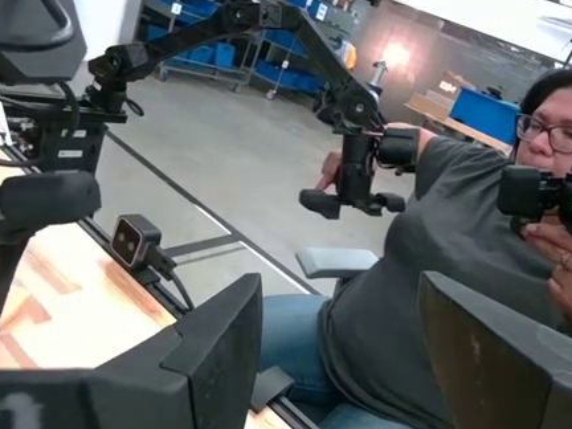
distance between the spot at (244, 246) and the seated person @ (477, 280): 1.92 metres
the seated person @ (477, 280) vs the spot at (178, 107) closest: the seated person @ (477, 280)
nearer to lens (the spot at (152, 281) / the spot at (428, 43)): the spot at (152, 281)
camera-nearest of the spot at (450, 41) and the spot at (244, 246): the spot at (244, 246)
